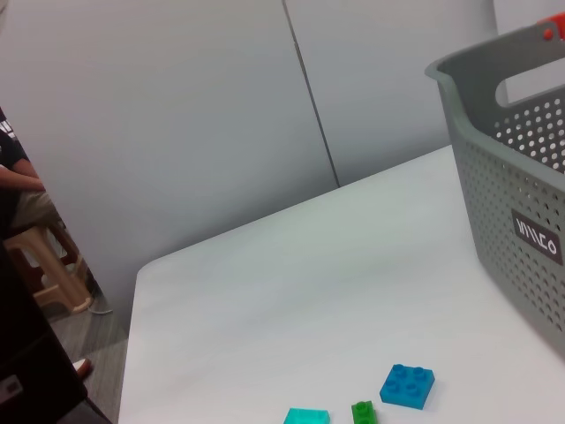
If I'm looking through this camera, how far away is pixel (x=542, y=225)?

33.6 centimetres

Can you tell if pixel (x=433, y=305) is more than 100 centimetres away from the camera? True or false?

false

Along the viewing direction, how far away is pixel (x=219, y=37)?

72.6 centimetres

Work out which of pixel (x=280, y=364) and pixel (x=60, y=245) is closer to the camera.

pixel (x=280, y=364)

is pixel (x=470, y=134) closer than 20 centimetres to the camera
True or false?

false

Does pixel (x=41, y=97) sit beyond the 40 centimetres mark from the camera? True or false?

true

what is distance between pixel (x=60, y=245) and pixel (x=542, y=225)

213.0 centimetres

